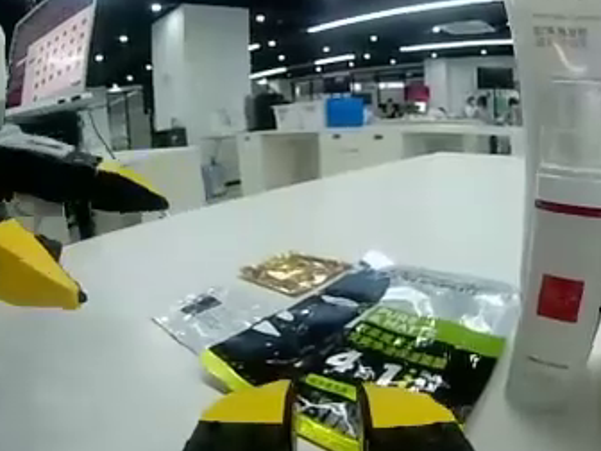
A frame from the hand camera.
Which is the more distant of the gold sachet seen at x=294, y=274 and the black-green sachet seen at x=363, y=348? -> The gold sachet, by depth.
Taking depth into account, what's the distance between the surface at x=265, y=301 and the surface at x=440, y=260? -> 5.3 inches
Verify: the surface at x=528, y=58 has smaller depth from the camera than the surface at x=374, y=61. (Y/N) -> Y
